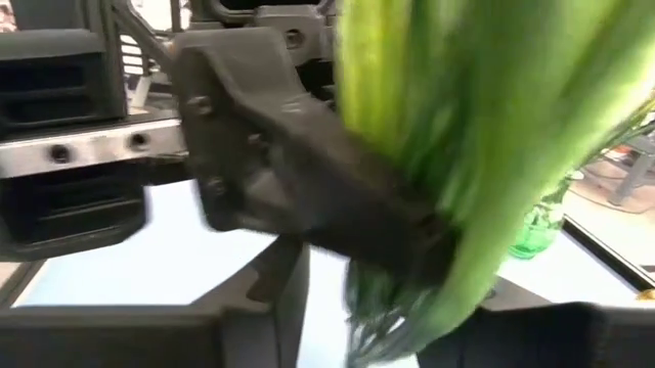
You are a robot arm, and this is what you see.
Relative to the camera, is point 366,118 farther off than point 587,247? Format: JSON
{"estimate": false}
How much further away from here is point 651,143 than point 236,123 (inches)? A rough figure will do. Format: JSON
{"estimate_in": 96}
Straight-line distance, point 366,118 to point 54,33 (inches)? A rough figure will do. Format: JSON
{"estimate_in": 3}
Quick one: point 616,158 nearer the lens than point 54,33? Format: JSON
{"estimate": false}
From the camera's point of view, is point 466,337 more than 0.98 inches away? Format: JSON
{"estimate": true}
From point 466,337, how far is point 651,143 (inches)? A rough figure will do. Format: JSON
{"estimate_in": 138}
